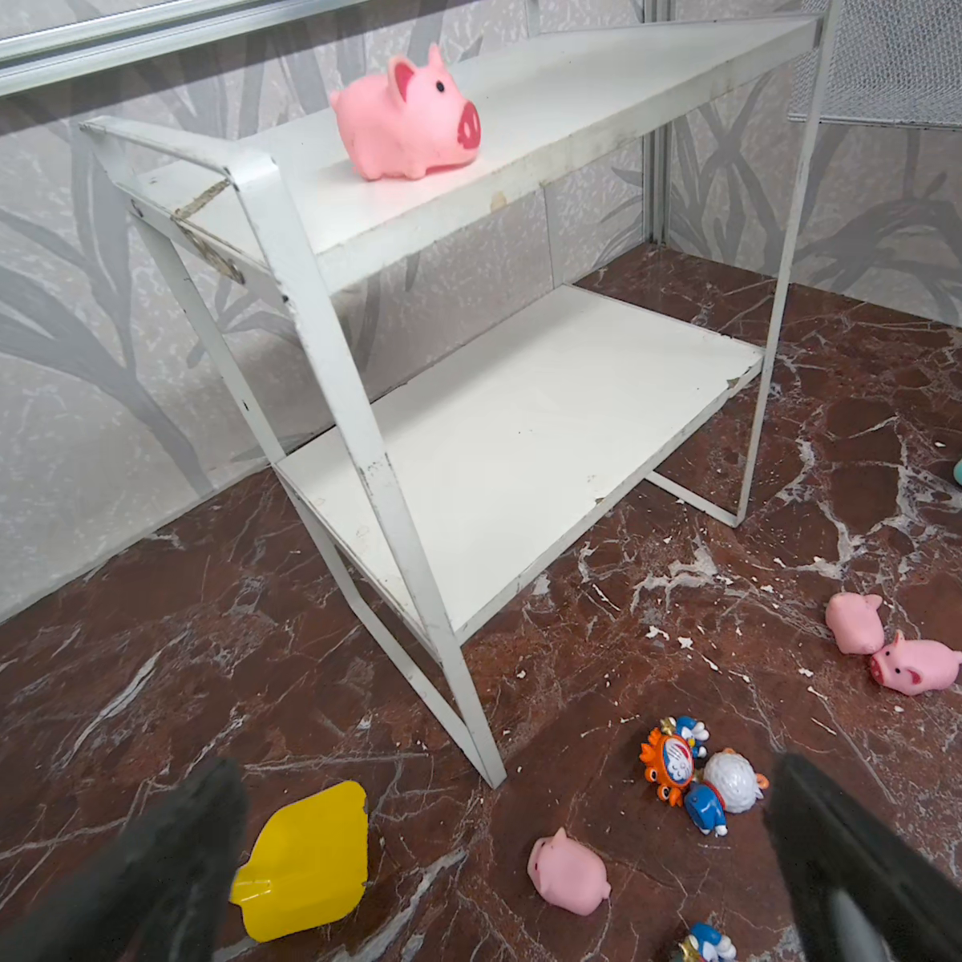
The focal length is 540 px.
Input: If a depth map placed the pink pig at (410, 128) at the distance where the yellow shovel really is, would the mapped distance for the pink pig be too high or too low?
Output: Too high.
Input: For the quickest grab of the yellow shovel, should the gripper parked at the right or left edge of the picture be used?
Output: Left.
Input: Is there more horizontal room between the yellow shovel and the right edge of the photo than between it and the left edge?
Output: Yes.
